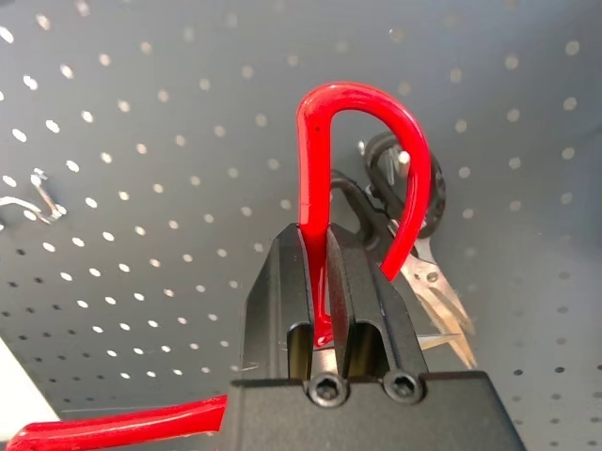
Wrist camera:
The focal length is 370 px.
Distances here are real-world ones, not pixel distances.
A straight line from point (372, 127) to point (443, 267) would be 9.4 cm long.
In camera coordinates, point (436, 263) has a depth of 22.1 cm.
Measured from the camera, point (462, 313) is 23.4 cm away.
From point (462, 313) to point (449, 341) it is 2.8 cm.
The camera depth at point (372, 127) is 19.1 cm.
